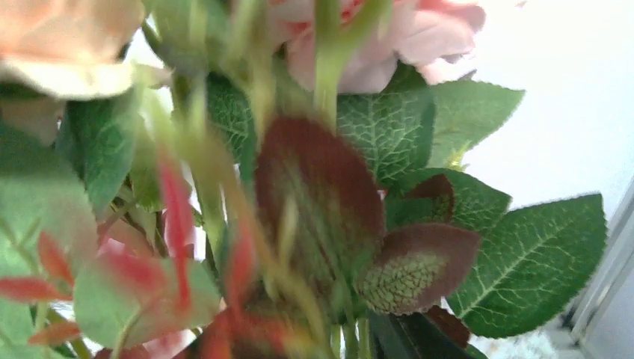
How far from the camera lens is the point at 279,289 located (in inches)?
2.49

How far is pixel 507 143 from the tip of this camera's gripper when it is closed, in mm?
361

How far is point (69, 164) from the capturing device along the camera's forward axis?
68 millimetres

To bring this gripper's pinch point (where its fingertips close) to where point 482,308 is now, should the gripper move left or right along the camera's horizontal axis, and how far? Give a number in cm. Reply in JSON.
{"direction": "right", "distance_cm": 4.1}

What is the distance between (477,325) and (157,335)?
79mm

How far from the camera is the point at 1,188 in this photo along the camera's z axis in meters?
0.063

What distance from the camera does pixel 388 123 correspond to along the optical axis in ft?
0.278

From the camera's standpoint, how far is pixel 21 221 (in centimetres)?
6.5

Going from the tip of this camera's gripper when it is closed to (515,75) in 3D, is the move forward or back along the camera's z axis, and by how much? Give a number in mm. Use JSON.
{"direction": "forward", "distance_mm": 237}

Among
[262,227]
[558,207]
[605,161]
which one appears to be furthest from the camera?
[605,161]

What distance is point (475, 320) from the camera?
0.270 feet

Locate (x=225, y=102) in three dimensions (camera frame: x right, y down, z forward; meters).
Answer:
(-0.020, -0.017, 0.068)

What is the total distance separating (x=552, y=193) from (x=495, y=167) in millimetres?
86

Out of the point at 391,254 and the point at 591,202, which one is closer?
the point at 391,254

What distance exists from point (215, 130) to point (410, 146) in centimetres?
5.0

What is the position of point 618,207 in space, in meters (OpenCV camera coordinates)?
(0.377, 0.032, 0.399)

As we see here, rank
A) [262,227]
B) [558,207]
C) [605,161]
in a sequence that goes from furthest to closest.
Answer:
[605,161]
[558,207]
[262,227]

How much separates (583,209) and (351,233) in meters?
0.073

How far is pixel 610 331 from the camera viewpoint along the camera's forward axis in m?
0.425

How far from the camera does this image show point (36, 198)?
0.066 metres

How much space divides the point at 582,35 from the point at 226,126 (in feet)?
1.269

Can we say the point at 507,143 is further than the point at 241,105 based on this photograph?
Yes

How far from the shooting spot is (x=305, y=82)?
69mm

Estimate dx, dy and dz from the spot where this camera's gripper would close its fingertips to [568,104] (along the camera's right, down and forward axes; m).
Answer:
(0.268, -0.118, 0.247)

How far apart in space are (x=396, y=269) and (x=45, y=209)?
0.074 meters

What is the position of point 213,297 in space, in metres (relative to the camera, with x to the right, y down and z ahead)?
(-0.025, 0.027, 0.076)

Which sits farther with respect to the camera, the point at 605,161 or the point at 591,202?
the point at 605,161
